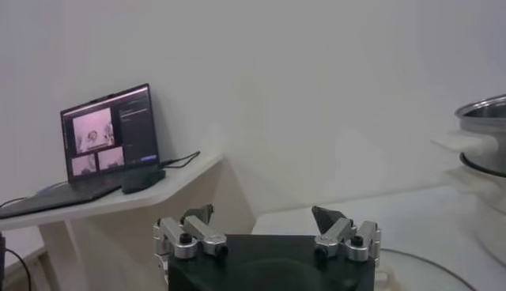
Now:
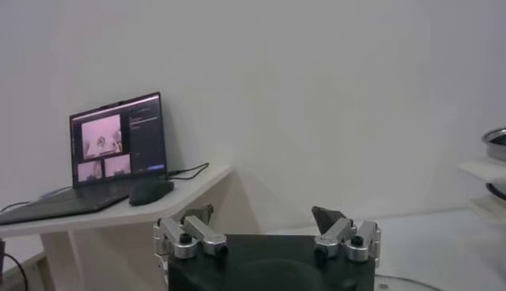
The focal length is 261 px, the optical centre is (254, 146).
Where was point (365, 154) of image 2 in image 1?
[351, 136]
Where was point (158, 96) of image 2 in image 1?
[147, 87]
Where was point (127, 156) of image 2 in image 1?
[120, 148]
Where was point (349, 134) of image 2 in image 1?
[335, 116]
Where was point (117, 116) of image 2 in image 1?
[107, 110]
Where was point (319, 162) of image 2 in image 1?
[307, 145]
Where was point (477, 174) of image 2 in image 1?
[449, 146]
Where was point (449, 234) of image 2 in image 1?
[431, 207]
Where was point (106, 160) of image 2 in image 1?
[99, 153]
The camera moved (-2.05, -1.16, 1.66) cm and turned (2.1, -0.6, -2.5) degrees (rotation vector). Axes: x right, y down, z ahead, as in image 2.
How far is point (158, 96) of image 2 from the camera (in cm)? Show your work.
Match in image 1: (147, 87)
Lens distortion: small
Corrected for the turn = (147, 87) rotated by (-2.1, 0.6, 2.5) degrees = (153, 93)
Parallax in x = 153 − 158 = -5 px, too small to triangulate
Depth by eye ≈ 75.2 cm
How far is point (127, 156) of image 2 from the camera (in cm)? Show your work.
Match in image 1: (120, 148)
Lens distortion: small
Corrected for the turn = (120, 148) rotated by (-2.1, 0.6, 2.5) degrees = (123, 152)
Parallax in x = 123 − 127 = -4 px, too small to triangulate
Depth by eye ≈ 76.8 cm
